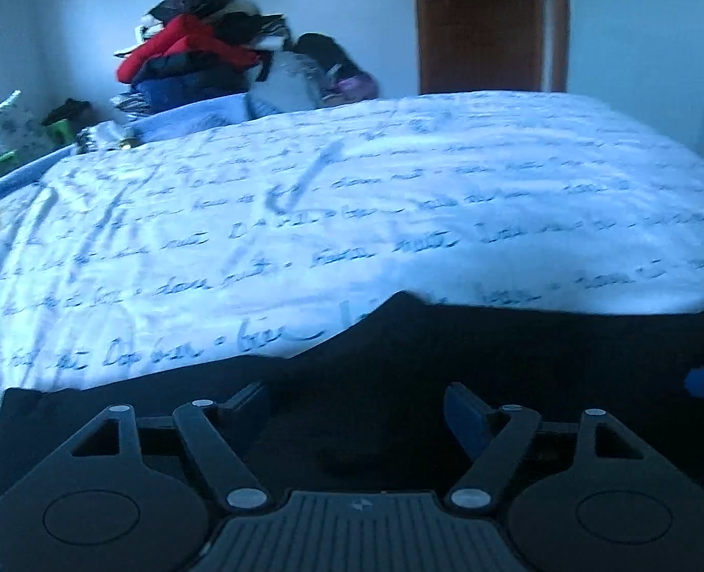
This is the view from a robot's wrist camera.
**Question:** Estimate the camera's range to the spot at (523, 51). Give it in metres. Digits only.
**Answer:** 2.031

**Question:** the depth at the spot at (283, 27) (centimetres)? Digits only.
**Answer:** 185.9

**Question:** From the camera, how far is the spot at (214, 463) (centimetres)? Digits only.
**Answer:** 6.8

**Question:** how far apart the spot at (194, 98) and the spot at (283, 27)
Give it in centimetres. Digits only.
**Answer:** 84.7

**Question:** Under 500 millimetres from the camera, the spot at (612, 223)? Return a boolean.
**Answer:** True

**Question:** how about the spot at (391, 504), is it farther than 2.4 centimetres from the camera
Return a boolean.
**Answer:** True

